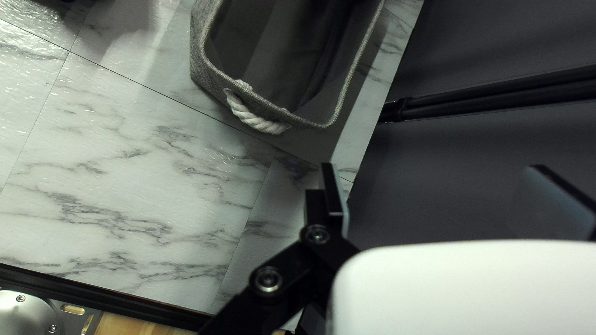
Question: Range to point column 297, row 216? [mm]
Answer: 542 mm

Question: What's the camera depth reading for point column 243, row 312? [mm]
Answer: 89 mm

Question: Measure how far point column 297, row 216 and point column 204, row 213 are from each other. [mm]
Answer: 151 mm

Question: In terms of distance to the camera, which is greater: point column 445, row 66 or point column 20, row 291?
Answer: Point column 445, row 66

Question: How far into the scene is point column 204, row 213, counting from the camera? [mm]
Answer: 488 mm

